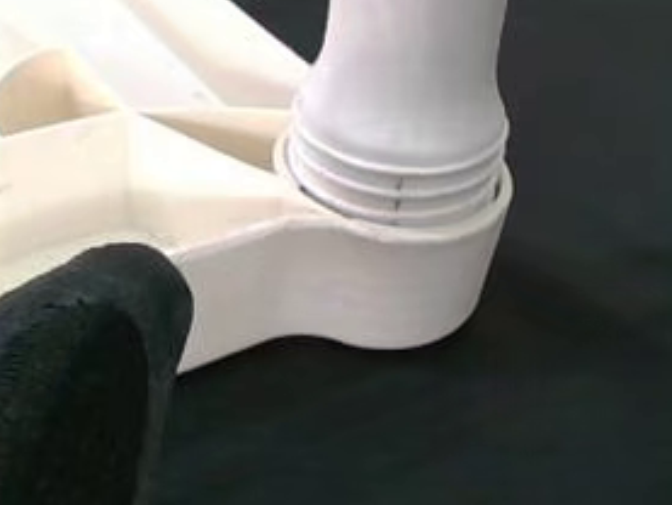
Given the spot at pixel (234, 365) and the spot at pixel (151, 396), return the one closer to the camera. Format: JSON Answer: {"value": "spot at pixel (151, 396)"}
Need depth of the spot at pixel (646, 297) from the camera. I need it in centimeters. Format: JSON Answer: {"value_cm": 24.6}
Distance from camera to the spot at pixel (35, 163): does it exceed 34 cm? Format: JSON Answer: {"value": false}
